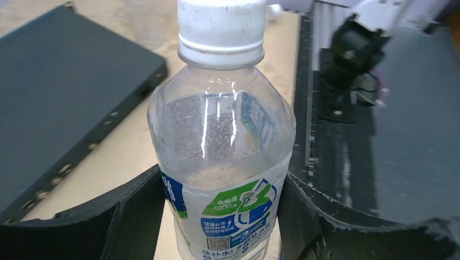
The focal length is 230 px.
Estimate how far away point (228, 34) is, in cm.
7.2
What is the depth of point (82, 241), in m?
0.061
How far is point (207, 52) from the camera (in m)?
0.077
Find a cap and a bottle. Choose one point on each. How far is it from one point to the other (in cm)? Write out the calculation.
Cap: pixel (221, 24), depth ≈ 7.0 cm
Bottle: pixel (221, 115), depth ≈ 8.7 cm
Gap across the image ≈ 2.6 cm
Depth gap = 8.7 − 7.0 = 1.7 cm
Distance = √(gap across the image² + depth gap²) = √(2.6² + 1.7²) = 3.1 cm
